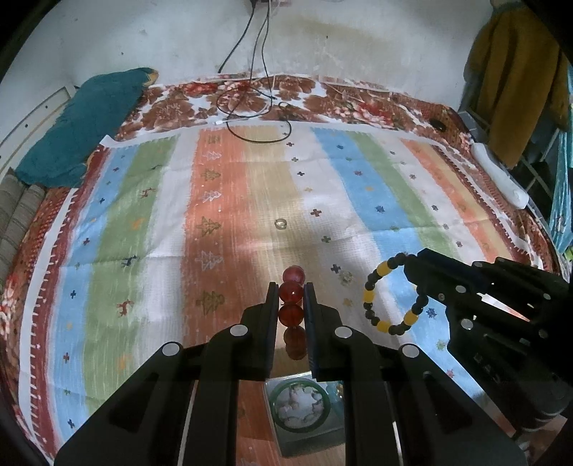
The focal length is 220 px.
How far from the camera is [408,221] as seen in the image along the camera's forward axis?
16.40 inches

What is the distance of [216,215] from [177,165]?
189 mm

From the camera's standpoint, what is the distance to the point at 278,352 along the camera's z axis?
0.25 m

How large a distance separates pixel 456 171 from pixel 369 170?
0.45 m

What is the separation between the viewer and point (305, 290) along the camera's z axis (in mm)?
114

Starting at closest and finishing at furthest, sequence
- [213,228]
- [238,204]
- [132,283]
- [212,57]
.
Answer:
[132,283] < [213,228] < [238,204] < [212,57]

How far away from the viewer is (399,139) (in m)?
0.66

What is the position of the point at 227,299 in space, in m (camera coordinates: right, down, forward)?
(-0.085, 0.085, 0.281)

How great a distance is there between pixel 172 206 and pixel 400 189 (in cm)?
50.3

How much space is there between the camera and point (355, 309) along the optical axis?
297 millimetres

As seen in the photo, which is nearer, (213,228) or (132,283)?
(132,283)

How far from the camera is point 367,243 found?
366 mm

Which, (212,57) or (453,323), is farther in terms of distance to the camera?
(212,57)

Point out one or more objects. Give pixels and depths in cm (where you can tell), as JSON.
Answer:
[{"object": "small clear ring", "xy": [280, 223]}, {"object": "teal cushion", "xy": [79, 125]}, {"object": "green bangle", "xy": [298, 407]}, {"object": "striped cloth", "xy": [357, 186], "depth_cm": 45.8}, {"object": "white roll", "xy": [501, 176]}, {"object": "red bead bracelet", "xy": [293, 311]}]

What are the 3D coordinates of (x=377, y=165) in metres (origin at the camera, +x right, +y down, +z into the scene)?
(0.230, -0.189, 0.530)

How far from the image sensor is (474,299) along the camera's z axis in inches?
3.34

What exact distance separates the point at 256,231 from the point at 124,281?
0.23 meters

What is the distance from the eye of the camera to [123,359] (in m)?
0.20
